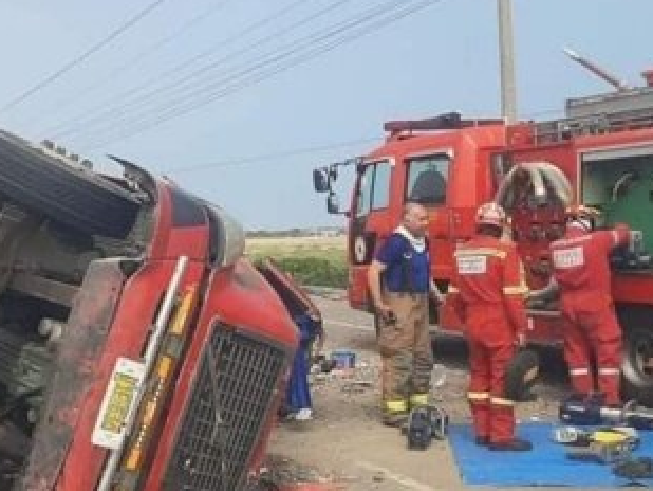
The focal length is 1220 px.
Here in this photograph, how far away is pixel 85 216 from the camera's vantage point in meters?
5.27

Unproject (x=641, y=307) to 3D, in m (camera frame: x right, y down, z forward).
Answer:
(2.50, 0.50, 10.17)

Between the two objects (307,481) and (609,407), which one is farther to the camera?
(609,407)

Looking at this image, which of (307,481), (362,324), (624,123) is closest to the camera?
(307,481)

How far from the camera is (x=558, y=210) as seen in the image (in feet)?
34.7

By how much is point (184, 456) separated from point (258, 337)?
62 centimetres

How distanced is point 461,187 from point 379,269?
2864 mm

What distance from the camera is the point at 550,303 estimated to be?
1077cm

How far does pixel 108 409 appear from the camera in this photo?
4631mm

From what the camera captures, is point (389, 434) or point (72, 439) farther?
point (389, 434)

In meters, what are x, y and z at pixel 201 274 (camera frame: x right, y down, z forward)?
(-0.51, 0.12, 4.99)

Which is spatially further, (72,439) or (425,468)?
(425,468)

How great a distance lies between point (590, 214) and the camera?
10.2 metres

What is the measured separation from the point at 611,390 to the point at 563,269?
98 centimetres

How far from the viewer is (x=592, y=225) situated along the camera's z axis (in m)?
10.2

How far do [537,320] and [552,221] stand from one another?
906mm

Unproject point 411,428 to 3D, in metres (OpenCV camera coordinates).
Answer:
(0.56, 1.23, 8.36)

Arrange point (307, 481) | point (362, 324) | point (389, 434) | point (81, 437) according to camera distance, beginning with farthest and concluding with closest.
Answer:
point (362, 324)
point (389, 434)
point (307, 481)
point (81, 437)

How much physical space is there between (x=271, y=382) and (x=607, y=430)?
12.5ft

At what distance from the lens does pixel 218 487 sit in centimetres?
506

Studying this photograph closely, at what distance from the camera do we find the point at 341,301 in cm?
2200

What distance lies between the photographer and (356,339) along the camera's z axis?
15.5 meters

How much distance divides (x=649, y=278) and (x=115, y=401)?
20.5 feet
